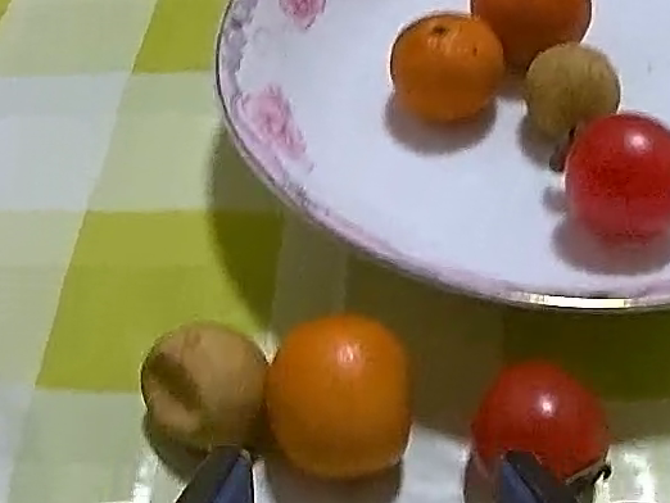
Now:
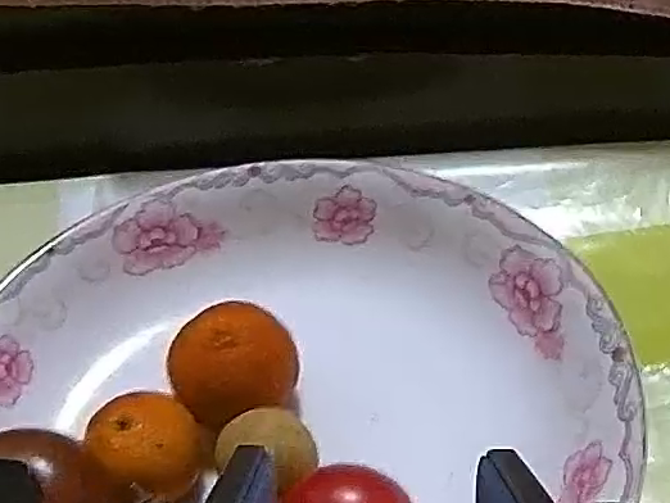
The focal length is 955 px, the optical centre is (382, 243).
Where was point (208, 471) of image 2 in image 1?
[504, 94]
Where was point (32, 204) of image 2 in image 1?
out of view
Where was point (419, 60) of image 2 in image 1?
out of view
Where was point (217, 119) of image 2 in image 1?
out of view
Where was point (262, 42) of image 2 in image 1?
out of view
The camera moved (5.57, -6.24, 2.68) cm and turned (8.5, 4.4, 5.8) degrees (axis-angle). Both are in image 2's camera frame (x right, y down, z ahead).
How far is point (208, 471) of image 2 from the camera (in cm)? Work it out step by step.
Match in image 1: (504, 94)
Lens distortion: too large to triangulate
Depth ≈ 23.6 cm
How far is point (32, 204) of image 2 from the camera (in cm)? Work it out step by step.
Match in image 1: out of view, so can't triangulate
Depth ≈ 32.0 cm
